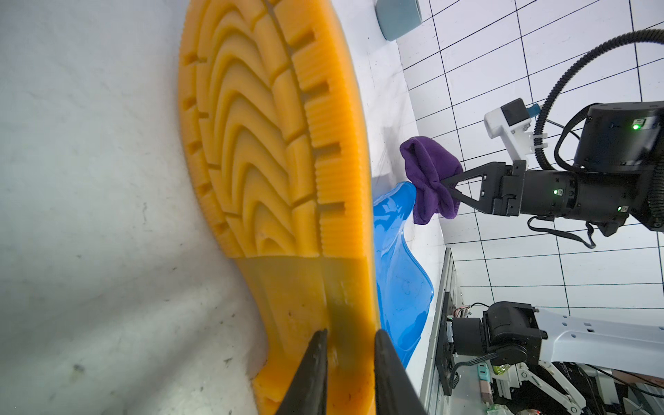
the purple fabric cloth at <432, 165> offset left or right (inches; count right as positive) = 5.4
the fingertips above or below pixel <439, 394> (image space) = above
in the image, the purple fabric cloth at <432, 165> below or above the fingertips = above
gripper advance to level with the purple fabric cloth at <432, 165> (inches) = 10.8
